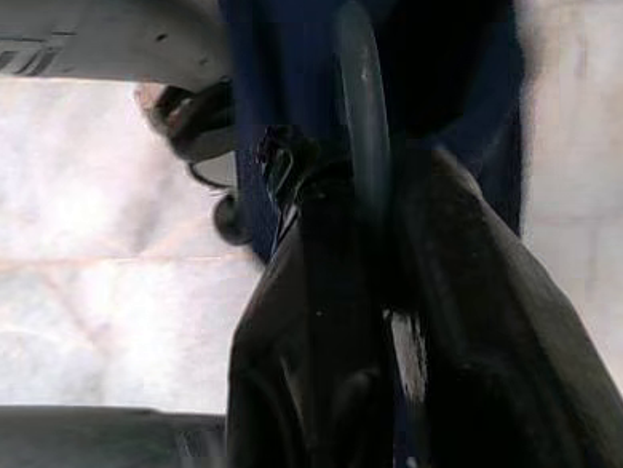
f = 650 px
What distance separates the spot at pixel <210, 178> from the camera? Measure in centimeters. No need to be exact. 54 cm
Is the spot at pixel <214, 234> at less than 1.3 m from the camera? Yes
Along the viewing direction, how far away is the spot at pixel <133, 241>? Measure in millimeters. 838 mm
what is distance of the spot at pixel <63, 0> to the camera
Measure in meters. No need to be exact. 0.28 m
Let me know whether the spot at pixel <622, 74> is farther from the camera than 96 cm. No
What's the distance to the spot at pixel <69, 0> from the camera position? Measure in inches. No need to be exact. 11 in
